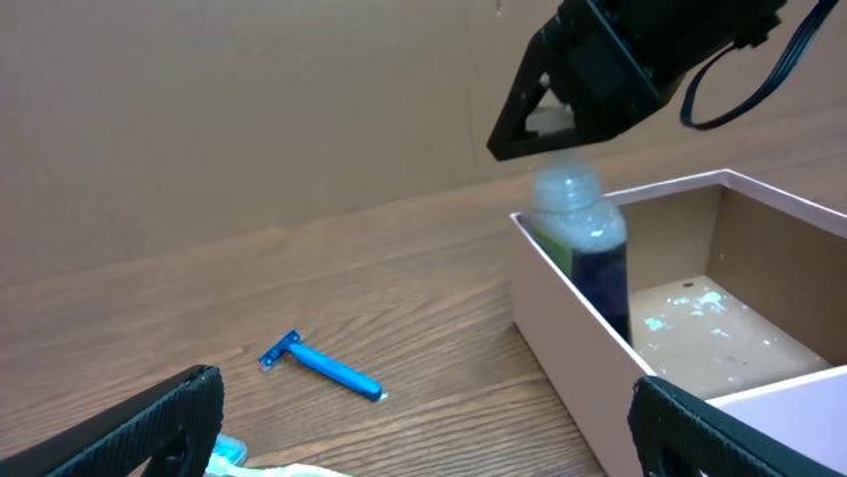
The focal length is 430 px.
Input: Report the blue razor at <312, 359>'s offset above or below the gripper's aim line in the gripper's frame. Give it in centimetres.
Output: You'd move 16.2cm down.
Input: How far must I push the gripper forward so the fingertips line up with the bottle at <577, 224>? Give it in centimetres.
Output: That'd be 17.6cm.
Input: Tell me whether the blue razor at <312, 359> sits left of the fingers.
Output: Yes
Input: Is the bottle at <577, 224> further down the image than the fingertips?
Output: No.
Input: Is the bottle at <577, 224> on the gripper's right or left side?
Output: That's right.
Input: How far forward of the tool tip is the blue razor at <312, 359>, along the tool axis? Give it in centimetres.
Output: 19.1cm more.
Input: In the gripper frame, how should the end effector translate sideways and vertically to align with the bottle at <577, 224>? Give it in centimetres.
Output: Go 9.6cm right and 3.8cm down.
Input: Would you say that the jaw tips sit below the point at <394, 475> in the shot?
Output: No.
